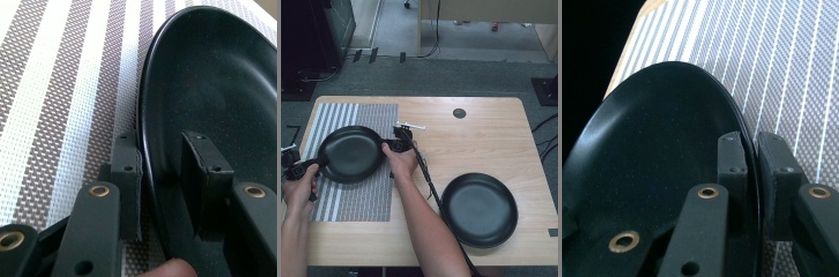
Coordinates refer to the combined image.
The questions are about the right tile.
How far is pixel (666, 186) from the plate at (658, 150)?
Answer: About 2.8 centimetres
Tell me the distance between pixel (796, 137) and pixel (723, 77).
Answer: About 7.8 centimetres
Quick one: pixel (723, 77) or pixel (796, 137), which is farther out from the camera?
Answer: Pixel (723, 77)
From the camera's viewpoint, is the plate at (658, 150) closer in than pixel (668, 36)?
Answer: Yep
